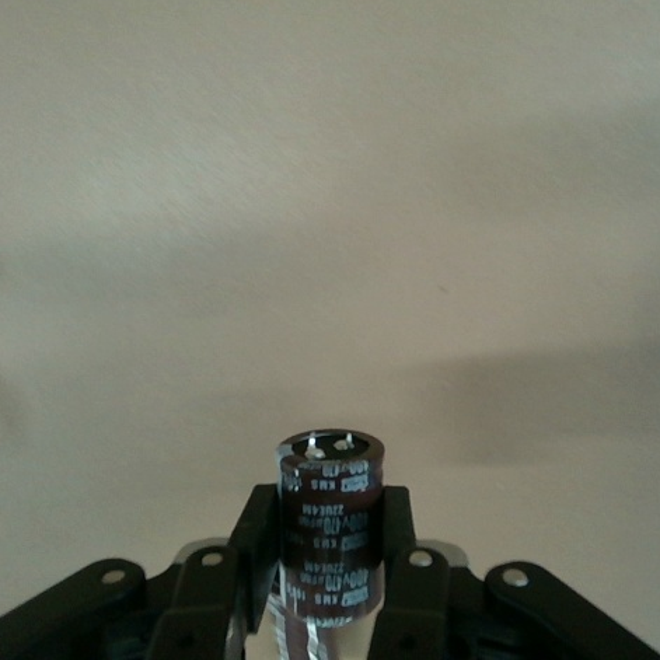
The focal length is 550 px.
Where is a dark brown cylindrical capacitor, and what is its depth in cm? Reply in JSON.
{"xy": [332, 467], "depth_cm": 13.5}
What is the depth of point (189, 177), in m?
0.216
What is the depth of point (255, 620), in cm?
12.8
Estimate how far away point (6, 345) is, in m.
0.252
